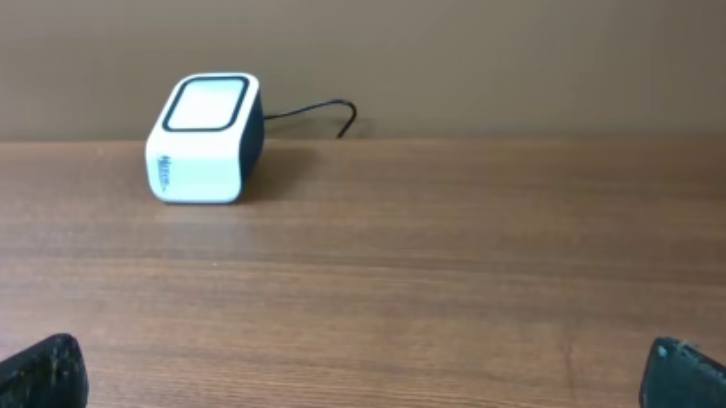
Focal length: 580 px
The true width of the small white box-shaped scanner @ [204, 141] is 10.3 cm.
